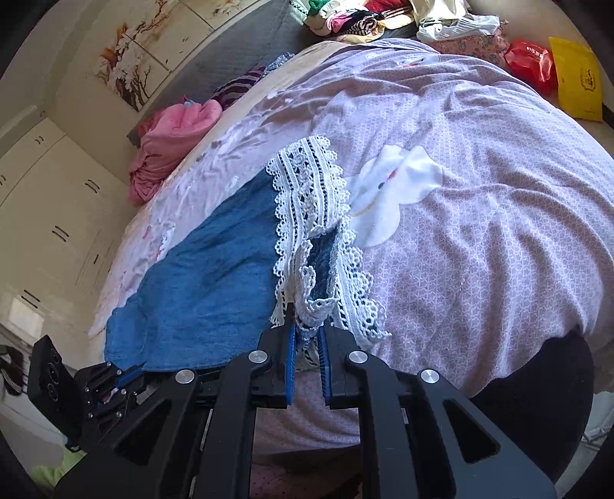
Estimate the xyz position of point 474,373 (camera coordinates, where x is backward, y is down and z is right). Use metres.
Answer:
(-0.080, 0.058, 0.081)

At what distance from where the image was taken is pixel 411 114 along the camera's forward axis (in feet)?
0.647

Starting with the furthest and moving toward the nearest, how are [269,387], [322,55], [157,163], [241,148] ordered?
[157,163], [322,55], [241,148], [269,387]

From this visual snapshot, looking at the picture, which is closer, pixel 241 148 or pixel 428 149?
pixel 428 149

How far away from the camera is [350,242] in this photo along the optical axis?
0.149 m

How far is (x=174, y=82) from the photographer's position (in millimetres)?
1526

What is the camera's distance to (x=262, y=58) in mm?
1448

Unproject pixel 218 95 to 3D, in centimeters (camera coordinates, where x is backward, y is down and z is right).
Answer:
(-142.9, -120.7, -66.9)

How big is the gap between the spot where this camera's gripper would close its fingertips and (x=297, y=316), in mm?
25

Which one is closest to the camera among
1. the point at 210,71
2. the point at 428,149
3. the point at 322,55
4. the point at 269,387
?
the point at 269,387

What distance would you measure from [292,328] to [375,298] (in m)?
0.058

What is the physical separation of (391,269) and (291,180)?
0.431 feet

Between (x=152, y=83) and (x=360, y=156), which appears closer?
(x=360, y=156)

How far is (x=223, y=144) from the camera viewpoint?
0.599 metres

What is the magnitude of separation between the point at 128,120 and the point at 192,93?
0.961 m

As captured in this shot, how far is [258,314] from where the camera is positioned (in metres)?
0.166

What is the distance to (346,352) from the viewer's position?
8.5 centimetres

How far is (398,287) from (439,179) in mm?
88

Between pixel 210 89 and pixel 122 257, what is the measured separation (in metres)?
1.614

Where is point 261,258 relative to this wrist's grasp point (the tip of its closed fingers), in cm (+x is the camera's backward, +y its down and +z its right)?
(-6.4, -3.2, -3.7)

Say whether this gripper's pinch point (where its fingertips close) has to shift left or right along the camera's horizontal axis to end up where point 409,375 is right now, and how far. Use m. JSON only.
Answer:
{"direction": "right", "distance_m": 0.037}

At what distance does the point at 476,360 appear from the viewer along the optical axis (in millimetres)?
82

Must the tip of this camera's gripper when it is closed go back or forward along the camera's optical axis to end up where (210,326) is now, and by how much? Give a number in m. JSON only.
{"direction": "forward", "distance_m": 0.058}

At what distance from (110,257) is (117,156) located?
1276 mm

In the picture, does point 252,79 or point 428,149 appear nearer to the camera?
point 428,149

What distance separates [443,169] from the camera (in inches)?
5.82

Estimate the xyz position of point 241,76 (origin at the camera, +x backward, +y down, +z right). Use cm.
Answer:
(-137.9, -133.6, -48.1)
